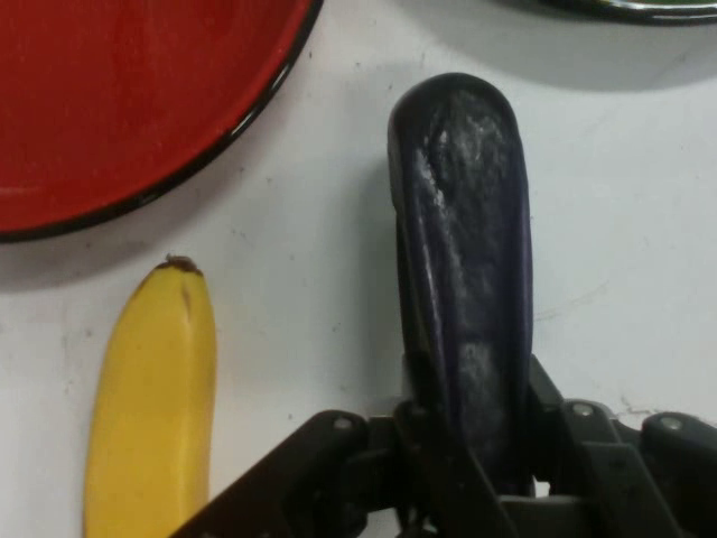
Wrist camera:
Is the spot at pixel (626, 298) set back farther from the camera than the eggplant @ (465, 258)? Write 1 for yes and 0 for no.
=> 1
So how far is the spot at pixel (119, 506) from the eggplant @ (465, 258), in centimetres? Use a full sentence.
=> In the real scene, the spot at pixel (119, 506) and the eggplant @ (465, 258) are separated by 13.7 centimetres, point to point.
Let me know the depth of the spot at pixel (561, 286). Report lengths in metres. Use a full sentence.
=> Seen from the camera, the spot at pixel (561, 286) lies at a depth of 0.231 metres.
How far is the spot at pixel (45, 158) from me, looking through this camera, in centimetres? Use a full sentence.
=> From the viewpoint of this photo, the spot at pixel (45, 158) is 24.1 centimetres away.
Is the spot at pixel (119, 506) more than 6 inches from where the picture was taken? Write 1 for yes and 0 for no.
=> 1
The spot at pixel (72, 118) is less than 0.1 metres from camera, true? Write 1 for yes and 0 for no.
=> 0
